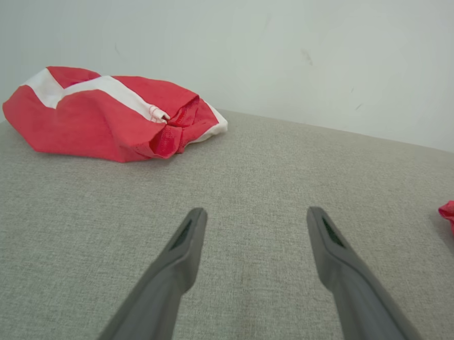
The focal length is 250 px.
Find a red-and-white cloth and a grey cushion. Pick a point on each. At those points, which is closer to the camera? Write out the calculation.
Red-and-white cloth: at (124, 119), depth ≈ 23.3 cm
Grey cushion: at (48, 225), depth ≈ 17.8 cm
Depths: 17.8 < 23.3
Closer: grey cushion
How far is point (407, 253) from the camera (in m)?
0.212
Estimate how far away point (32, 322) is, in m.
0.131
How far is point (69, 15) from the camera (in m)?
0.511
